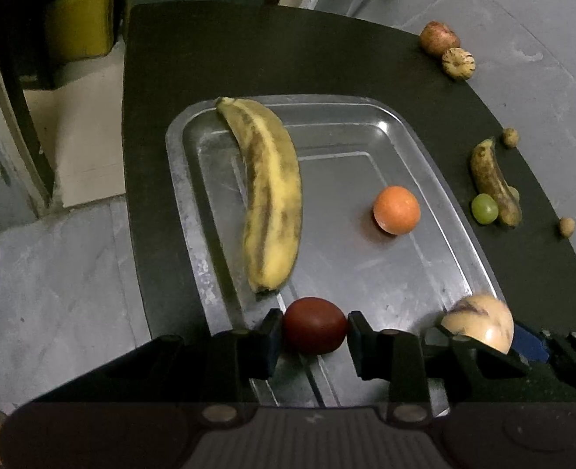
Quick sanity check: the spot at (420, 74) more than 90 cm out from the camera? (Y/N) -> N
If you measured straight from the spot at (417, 276) to the spot at (42, 274) with a ruler, what would you get? -> 104.8 cm
Tell me how far it is between the spot at (256, 149) and the spot at (377, 48). -> 30.7 cm
